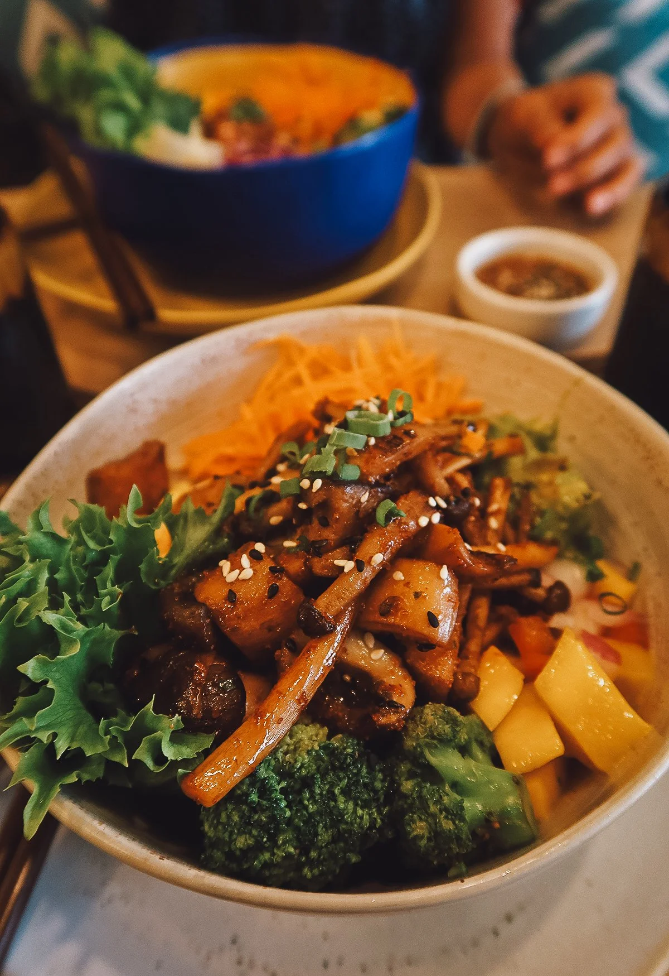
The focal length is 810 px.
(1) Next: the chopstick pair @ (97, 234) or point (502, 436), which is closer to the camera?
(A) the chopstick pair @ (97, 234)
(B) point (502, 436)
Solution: (B) point (502, 436)
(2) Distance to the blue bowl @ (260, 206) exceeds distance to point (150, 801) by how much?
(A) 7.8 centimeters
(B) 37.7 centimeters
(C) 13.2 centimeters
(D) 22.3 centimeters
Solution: (C) 13.2 centimeters
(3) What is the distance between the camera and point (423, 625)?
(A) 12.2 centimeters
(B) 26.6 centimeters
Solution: (B) 26.6 centimeters
